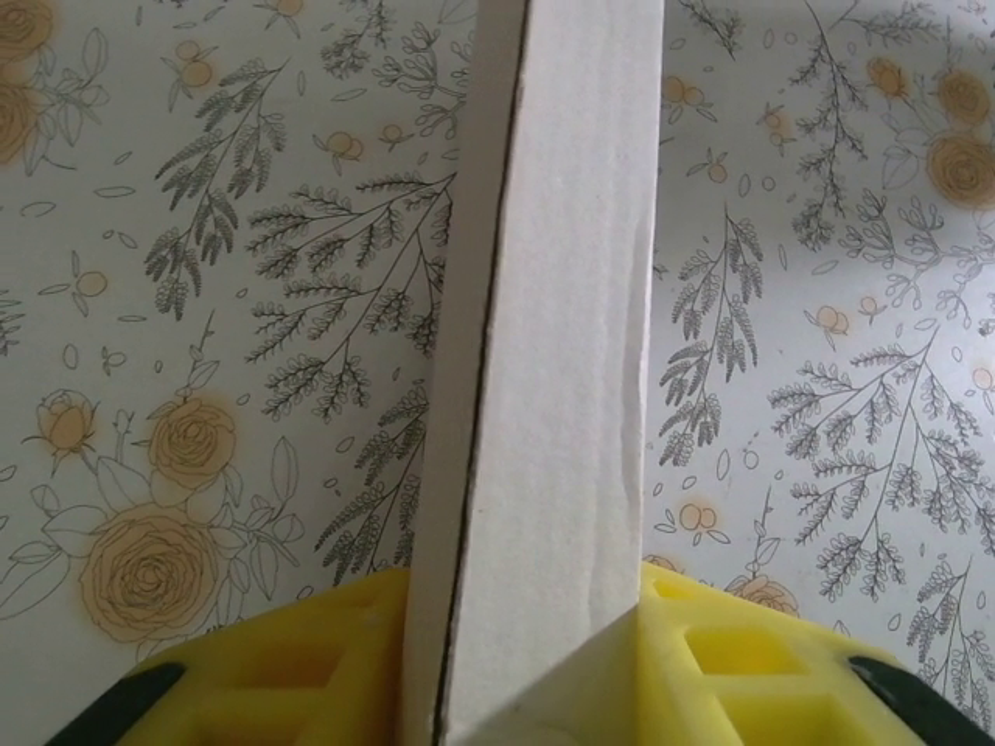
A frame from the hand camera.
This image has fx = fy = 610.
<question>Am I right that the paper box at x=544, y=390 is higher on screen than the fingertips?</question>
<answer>Yes.</answer>
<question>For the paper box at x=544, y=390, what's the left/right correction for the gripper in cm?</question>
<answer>0.4 centimeters to the right.</answer>
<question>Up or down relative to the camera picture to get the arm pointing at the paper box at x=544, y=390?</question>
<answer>Up.</answer>
